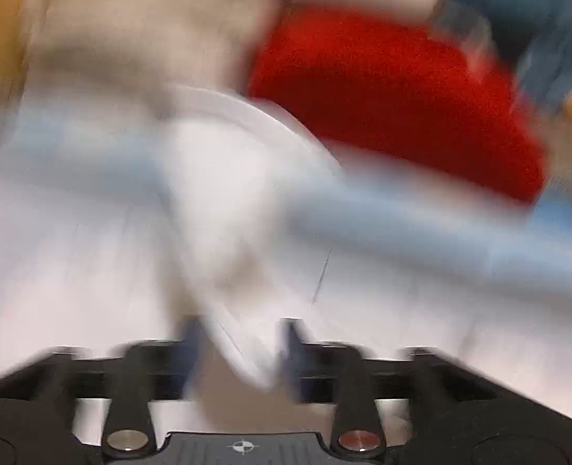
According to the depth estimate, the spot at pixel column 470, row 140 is 59.2 centimetres from the camera.
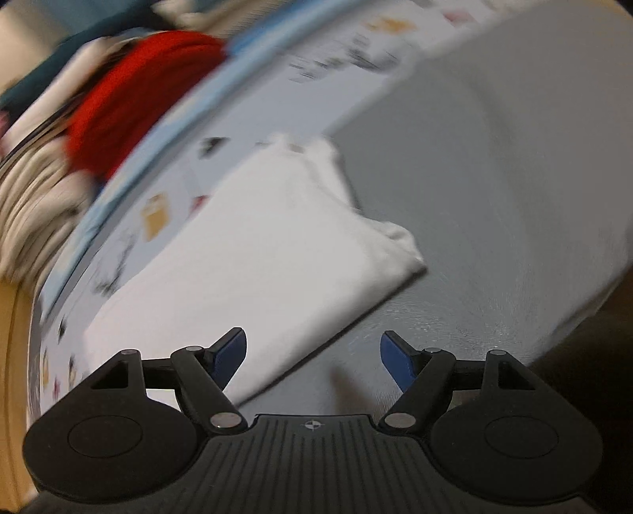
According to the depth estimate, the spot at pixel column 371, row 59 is 42.1 centimetres from the camera.
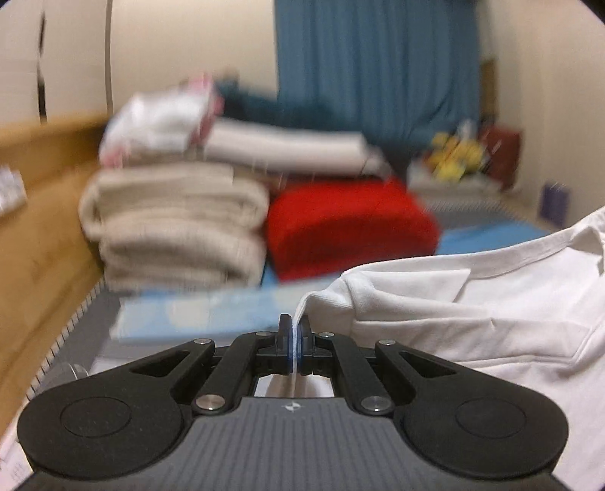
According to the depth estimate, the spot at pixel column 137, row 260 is 78.4 centimetres from the camera.
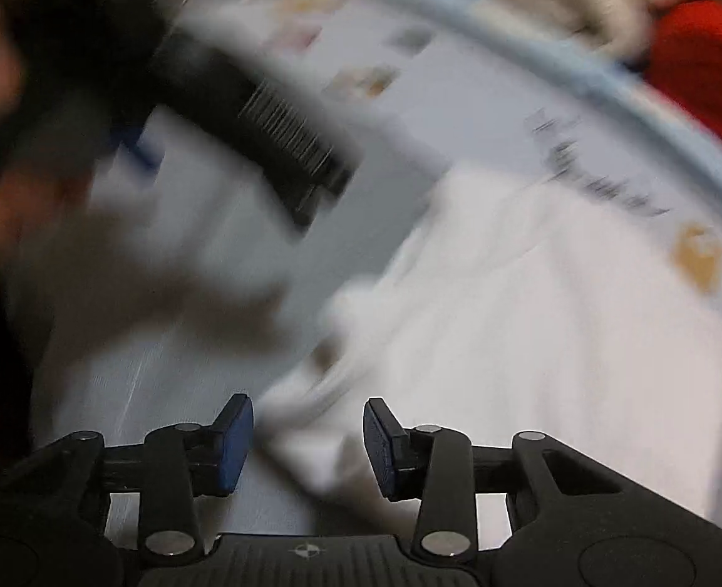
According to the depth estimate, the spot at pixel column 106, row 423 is 19.6 centimetres from the camera.
